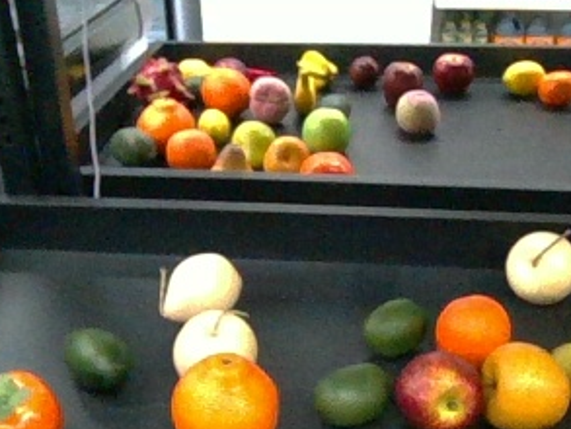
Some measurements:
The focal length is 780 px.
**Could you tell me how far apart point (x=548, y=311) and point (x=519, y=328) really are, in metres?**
About 0.055 m.

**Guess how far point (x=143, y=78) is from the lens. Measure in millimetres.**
About 1572 mm.

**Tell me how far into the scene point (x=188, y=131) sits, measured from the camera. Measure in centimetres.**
About 131.9 cm.

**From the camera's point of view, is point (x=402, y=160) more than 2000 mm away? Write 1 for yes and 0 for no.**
0

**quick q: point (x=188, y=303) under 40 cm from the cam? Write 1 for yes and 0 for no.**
0

